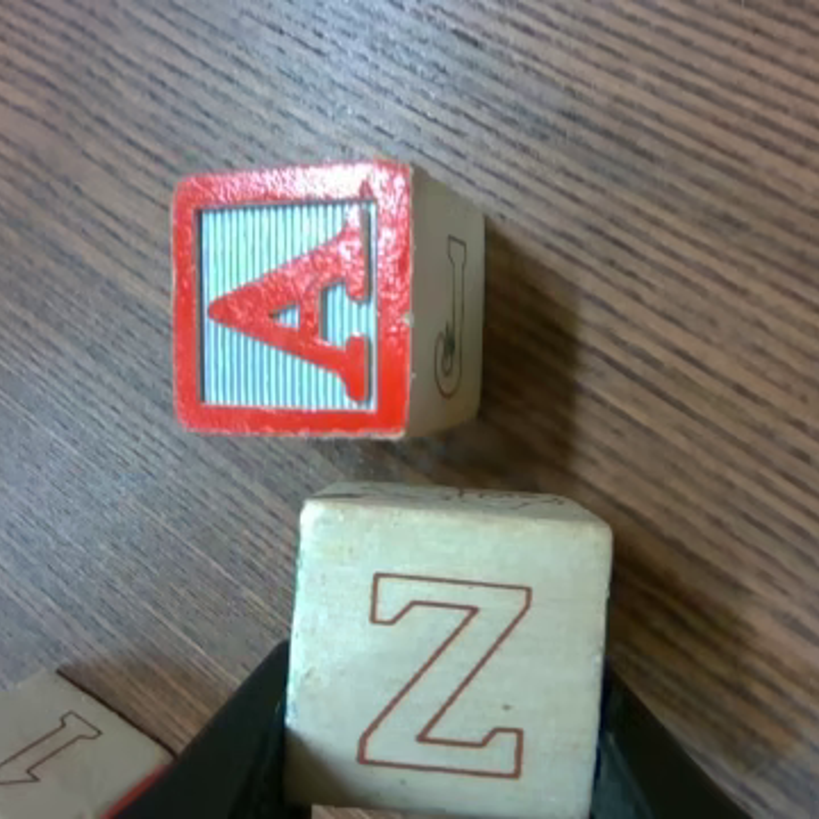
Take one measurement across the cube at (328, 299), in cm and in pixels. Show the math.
True size ~ 2.9 cm
Edges: (328, 167), (328, 435)
Apparent size = 435 - 167 = 268 px
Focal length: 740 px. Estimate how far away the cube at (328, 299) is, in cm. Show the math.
Distance = focal length * true size / apparent size = 740 * 2.9 / 268 = 8.0 cm
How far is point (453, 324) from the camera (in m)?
0.091
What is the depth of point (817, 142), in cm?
9.0
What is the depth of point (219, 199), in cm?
8.3
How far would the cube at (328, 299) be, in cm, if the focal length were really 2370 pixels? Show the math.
Distance = focal length * true size / apparent size = 2370 * 2.9 / 268 = 25.6 cm
